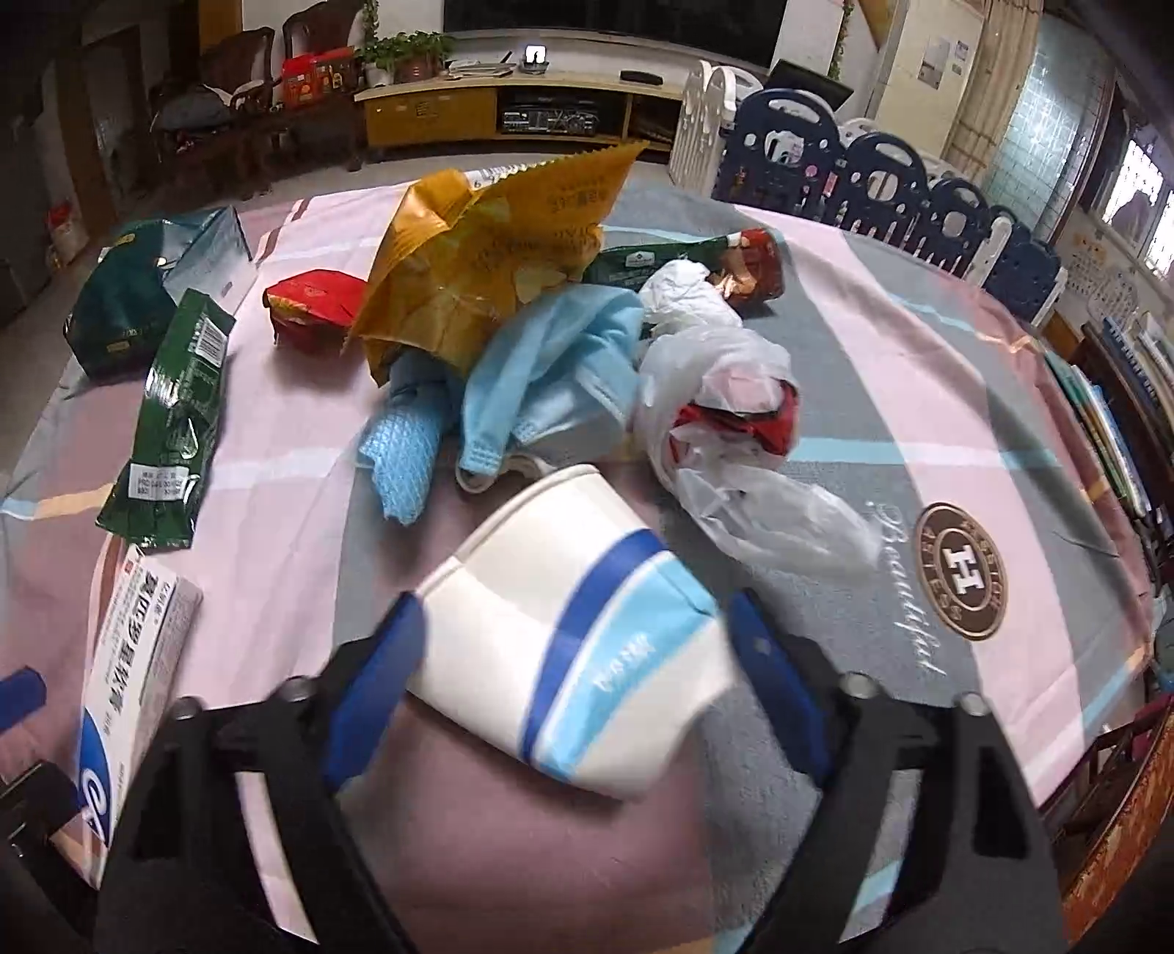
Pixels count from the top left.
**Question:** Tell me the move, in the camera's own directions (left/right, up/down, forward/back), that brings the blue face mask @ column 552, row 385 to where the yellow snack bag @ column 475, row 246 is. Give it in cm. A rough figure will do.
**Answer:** 2 centimeters left / 4 centimeters up / 3 centimeters back

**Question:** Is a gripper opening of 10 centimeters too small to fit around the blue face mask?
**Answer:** nope

